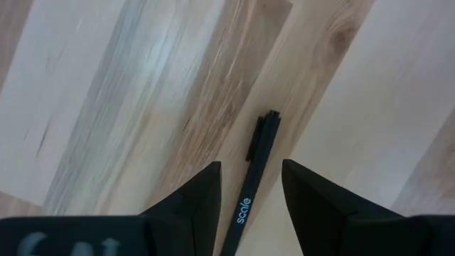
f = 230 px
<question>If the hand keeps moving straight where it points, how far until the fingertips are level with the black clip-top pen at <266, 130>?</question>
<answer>Roughly 4.1 cm ahead of the tips.</answer>
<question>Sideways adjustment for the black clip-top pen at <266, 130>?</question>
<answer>1.3 cm right, approximately.</answer>
